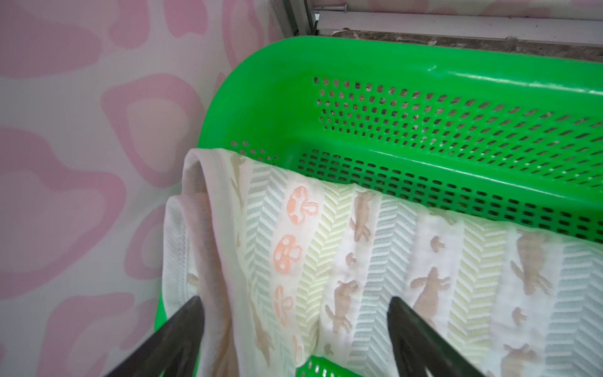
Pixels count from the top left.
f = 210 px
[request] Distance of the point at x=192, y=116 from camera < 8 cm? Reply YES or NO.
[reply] NO
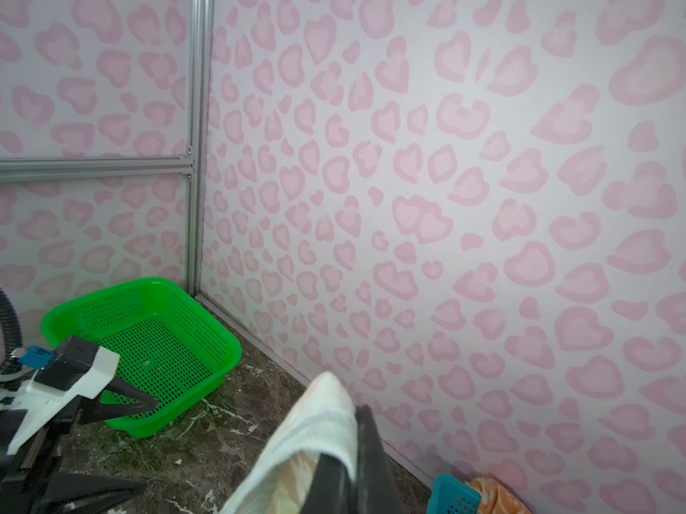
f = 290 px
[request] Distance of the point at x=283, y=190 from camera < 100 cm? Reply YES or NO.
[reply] YES
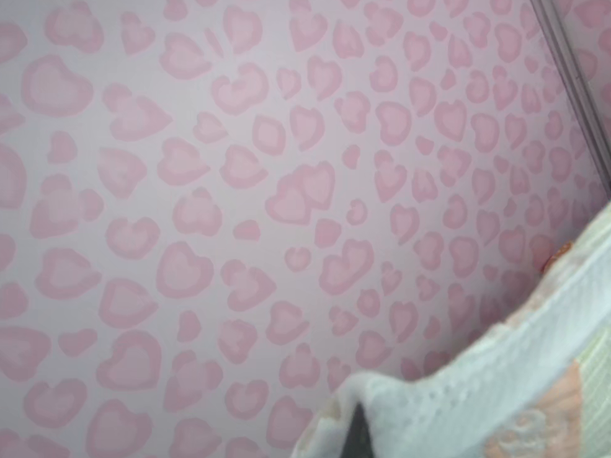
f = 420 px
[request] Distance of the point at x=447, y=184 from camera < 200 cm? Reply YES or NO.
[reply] YES
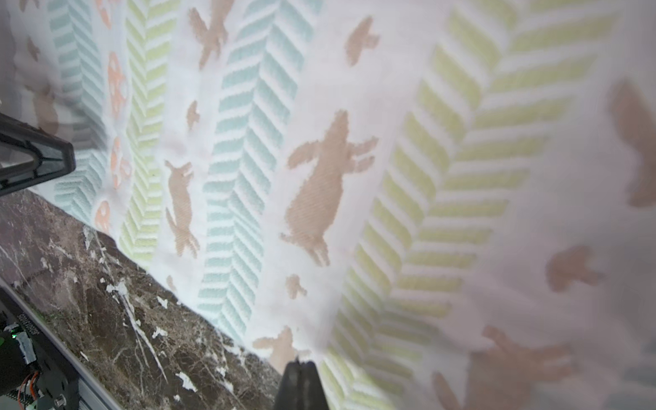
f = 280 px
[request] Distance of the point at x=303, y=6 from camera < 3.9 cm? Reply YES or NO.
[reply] NO
